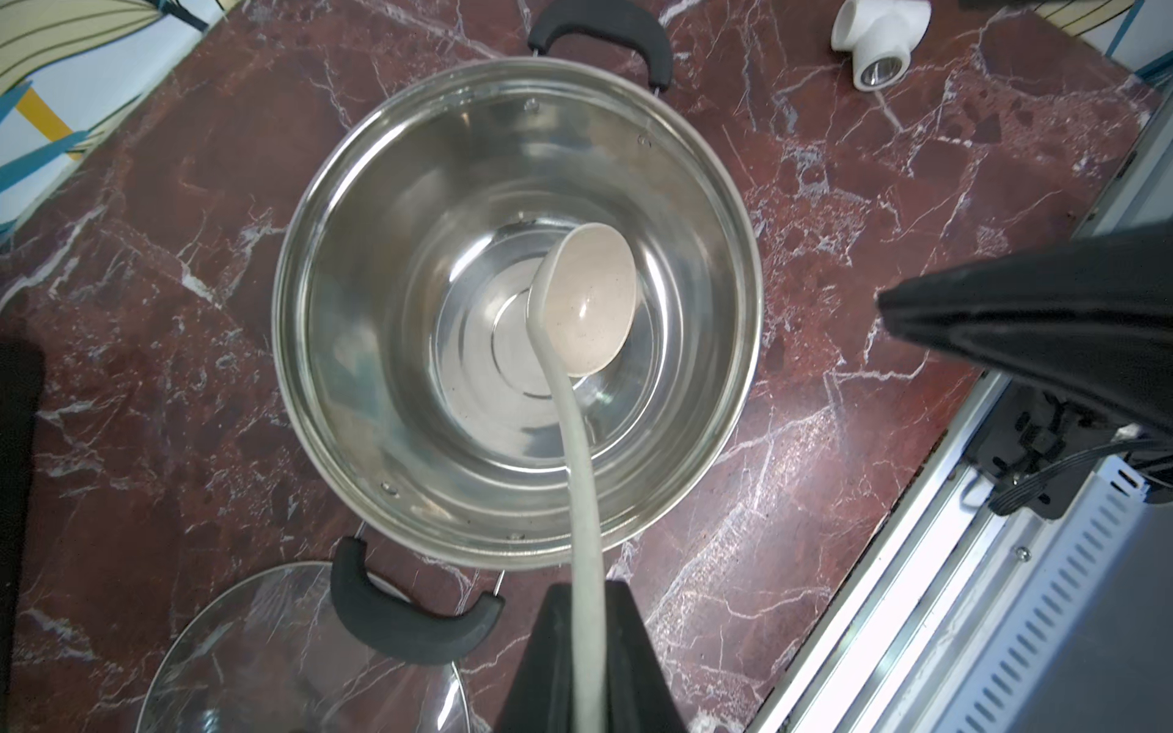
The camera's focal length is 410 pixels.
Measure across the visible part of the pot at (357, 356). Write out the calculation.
Real span ≈ 25.8 cm
Edge pixels: (470, 66), (565, 562)
Apparent span = sqrt((565 - 470)^2 + (562 - 66)^2) = 505 px
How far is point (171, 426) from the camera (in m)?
0.332
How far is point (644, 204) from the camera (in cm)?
28.2
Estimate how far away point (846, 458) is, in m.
0.318
